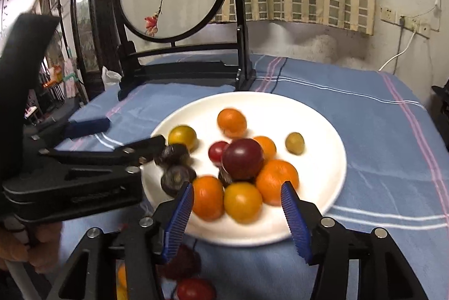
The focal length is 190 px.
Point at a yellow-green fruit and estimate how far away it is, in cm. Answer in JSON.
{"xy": [294, 143], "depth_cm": 23.6}
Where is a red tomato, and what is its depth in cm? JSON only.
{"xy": [213, 150], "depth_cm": 22.7}
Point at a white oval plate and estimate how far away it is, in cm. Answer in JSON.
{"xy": [272, 115], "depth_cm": 30.4}
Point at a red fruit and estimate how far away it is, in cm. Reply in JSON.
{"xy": [198, 293], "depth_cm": 11.0}
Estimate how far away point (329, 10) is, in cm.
61.2
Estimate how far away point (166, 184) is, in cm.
19.6
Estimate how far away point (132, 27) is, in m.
0.368
